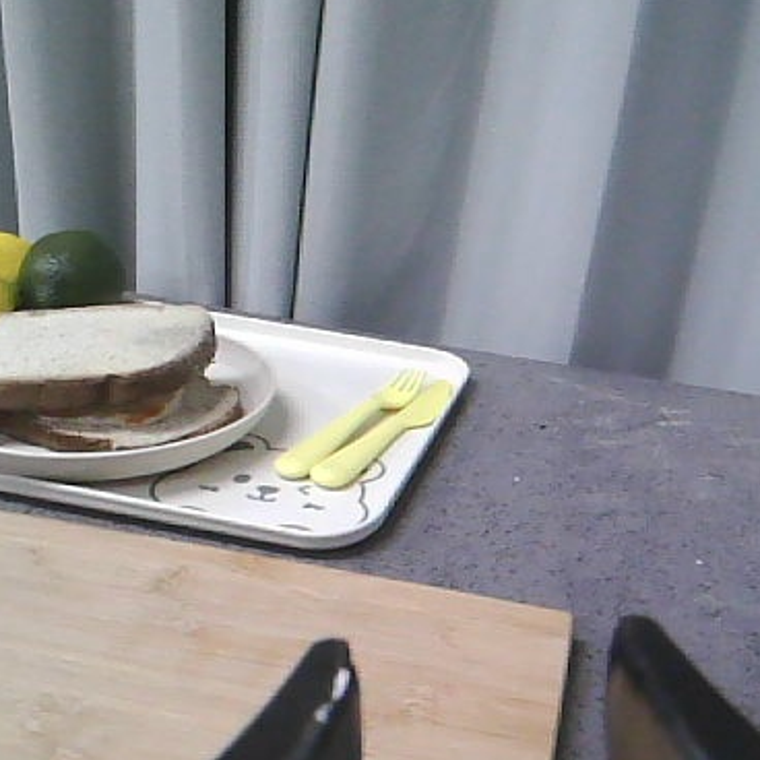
Q1. Tell me the along-axis distance from the gripper's tips to the tray near (228,492).
A1. 39.0 cm

Q2. Camera view: the tray near (228,492) left or right of the gripper?
A2. left

